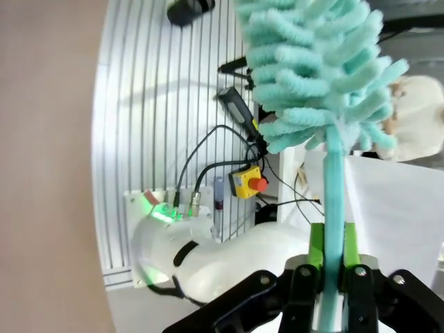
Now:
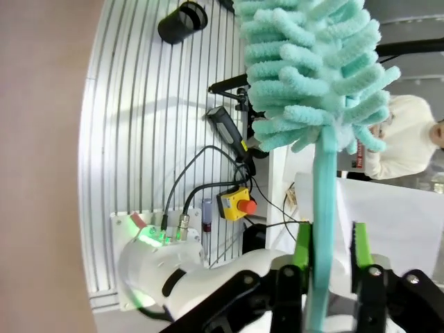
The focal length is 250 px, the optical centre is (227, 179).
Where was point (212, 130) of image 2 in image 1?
[223, 110]
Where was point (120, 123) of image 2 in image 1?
[133, 105]
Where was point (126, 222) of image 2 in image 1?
[140, 200]
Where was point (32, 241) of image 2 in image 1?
[49, 218]
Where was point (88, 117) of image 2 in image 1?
[101, 100]
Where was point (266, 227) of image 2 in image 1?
[277, 205]
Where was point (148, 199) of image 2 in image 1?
[161, 177]
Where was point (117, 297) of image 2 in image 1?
[131, 274]
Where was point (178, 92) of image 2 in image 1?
[189, 74]
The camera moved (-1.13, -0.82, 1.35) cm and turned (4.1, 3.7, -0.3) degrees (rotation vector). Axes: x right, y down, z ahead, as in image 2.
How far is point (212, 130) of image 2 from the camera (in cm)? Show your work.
Match in image 1: (223, 110)
Lens distortion: small
Corrected for the turn = (223, 110) rotated by (-4.1, -3.7, 0.3) degrees = (207, 129)
Parallax in x = 207 - 212 = -5 px, too small to triangulate
Depth ~ 63.6 cm
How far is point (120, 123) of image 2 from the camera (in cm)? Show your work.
Match in image 1: (133, 105)
Lens distortion: too large to triangulate
Depth ~ 45.8 cm
